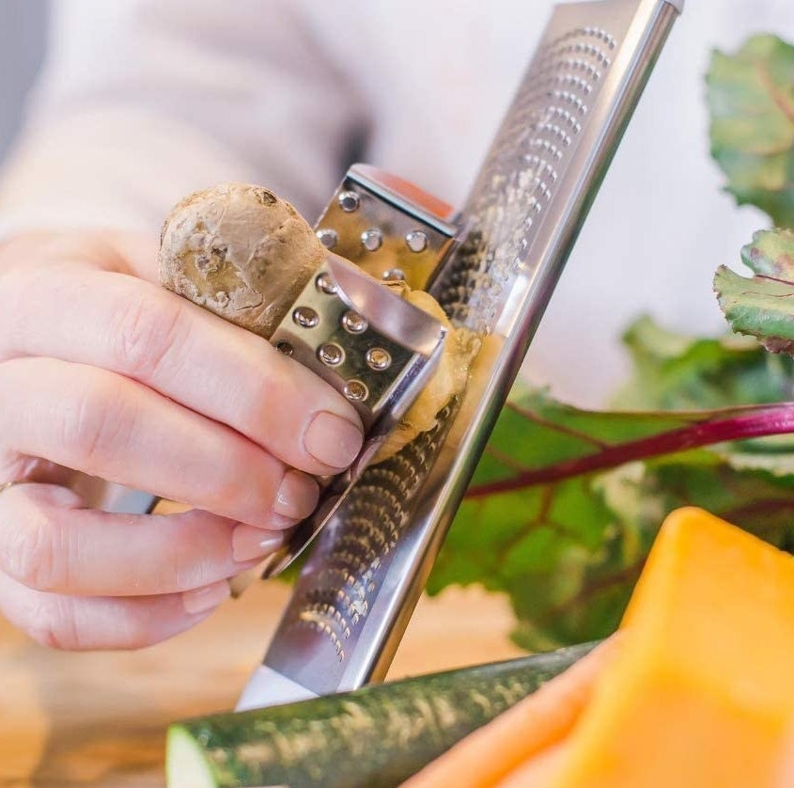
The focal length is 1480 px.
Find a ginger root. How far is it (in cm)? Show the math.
Location: (270, 276)
Opposite edges: (171, 212), (459, 392)
Apparent size = √((459 − 171)² + (392 − 212)²) = 340 px
Physical size ≈ 7.0 cm
Distance = focal length × physical size ÷ apparent size = 1480 × 7.0 ÷ 340 = 30.5 cm
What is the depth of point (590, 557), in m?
0.398
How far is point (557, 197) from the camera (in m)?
0.323
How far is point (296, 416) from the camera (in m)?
0.322
